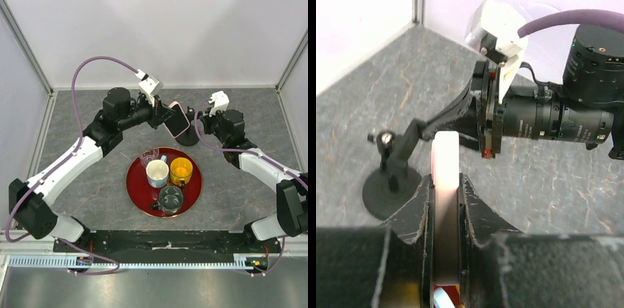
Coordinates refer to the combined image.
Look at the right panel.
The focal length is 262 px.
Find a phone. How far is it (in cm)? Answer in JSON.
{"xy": [447, 155], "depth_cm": 12.4}
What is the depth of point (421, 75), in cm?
65.7
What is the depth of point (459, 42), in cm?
77.9
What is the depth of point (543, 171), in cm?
54.7
